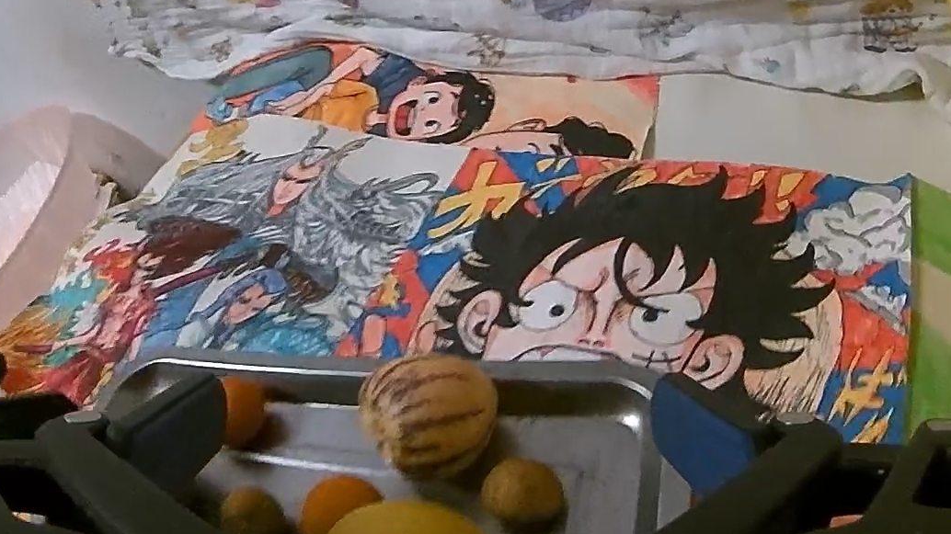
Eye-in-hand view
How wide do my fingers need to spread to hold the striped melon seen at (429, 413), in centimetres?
5.3
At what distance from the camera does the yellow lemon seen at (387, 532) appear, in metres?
0.204
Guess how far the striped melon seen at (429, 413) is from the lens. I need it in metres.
0.247
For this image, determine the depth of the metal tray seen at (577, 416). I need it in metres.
0.274
